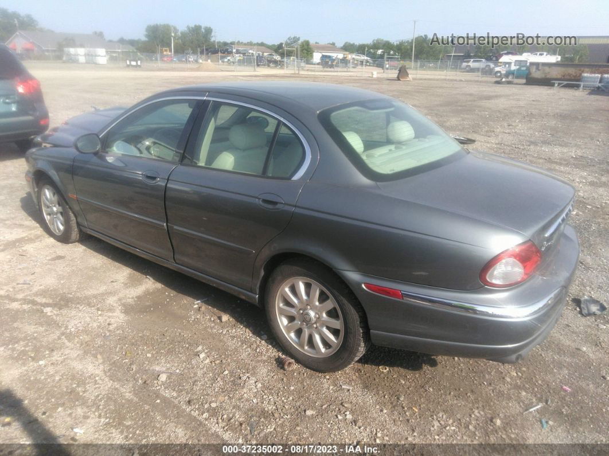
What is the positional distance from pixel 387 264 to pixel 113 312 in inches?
92.0

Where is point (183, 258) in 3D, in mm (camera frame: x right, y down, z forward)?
(-939, 240, 3656)

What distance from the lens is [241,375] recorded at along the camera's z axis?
3016 mm

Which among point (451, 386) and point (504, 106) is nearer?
point (451, 386)

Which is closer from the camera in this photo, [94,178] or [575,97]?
[94,178]

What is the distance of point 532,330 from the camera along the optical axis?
2441 mm

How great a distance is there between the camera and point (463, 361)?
3.16 meters

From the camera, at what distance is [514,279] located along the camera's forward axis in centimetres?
239

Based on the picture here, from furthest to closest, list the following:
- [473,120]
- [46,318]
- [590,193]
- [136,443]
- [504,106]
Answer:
[504,106] > [473,120] > [590,193] > [46,318] > [136,443]

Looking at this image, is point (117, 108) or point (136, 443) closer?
point (136, 443)

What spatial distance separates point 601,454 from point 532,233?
3.84 ft

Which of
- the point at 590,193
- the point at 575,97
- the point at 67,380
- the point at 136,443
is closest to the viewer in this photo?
the point at 136,443

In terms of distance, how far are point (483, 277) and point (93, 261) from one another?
12.2 feet

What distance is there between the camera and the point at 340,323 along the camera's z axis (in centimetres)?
282

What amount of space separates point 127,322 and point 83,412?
3.13 feet

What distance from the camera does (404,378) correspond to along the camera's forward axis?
299cm

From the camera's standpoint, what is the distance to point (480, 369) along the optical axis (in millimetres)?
3076

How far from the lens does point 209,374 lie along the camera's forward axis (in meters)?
3.02

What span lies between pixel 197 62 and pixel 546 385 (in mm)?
73442

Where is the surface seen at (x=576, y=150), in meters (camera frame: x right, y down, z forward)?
(5.39, -1.53, 9.36)

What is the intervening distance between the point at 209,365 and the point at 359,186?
154 cm

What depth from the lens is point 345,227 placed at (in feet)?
8.61

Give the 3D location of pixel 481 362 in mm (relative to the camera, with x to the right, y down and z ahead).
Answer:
(1177, 896, 3143)
